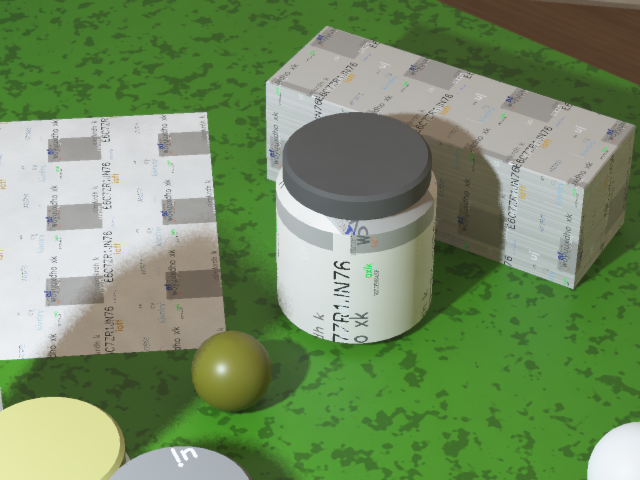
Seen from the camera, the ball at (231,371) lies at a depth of 99.2 centimetres.
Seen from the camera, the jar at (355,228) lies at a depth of 100.5 centimetres.
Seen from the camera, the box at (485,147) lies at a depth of 107.8 centimetres.
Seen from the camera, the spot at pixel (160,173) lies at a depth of 117.1 centimetres.
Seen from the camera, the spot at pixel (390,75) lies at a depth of 113.0 centimetres.
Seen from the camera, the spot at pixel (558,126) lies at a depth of 109.3 centimetres.
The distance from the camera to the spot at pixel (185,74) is 124.9 centimetres.
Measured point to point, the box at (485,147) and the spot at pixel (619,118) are 16.7 centimetres apart.
